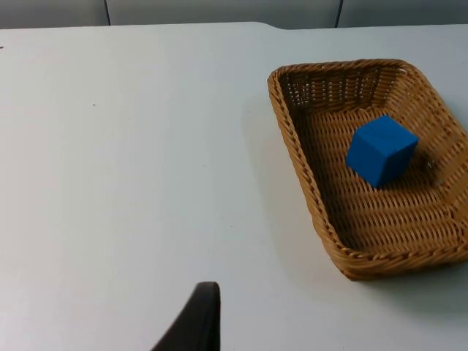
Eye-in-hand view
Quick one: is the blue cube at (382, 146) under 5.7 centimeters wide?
no
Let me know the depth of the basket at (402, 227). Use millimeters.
About 473 millimeters from the camera.
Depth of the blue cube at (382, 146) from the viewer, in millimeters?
477 millimeters or so.
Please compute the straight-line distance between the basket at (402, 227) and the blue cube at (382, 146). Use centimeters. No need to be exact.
Somewhere around 9 centimeters.
